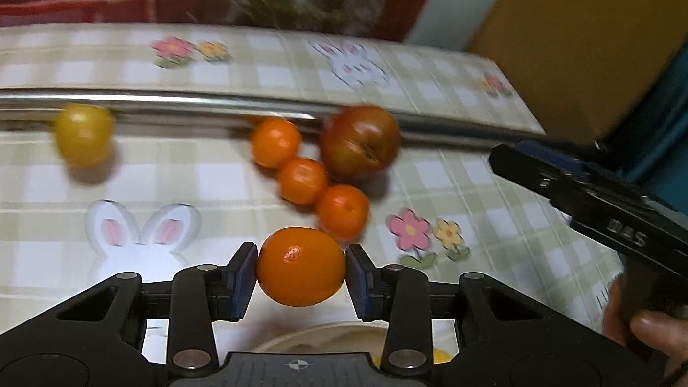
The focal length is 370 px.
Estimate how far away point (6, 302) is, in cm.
15.5
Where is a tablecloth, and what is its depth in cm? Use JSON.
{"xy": [13, 186], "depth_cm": 20.0}
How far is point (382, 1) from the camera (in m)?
0.637
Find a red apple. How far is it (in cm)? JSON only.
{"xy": [359, 141], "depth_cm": 25.3}
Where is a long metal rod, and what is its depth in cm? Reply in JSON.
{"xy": [189, 105], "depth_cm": 26.5}
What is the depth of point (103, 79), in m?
0.287
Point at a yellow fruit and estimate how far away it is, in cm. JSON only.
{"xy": [83, 135], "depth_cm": 20.6}
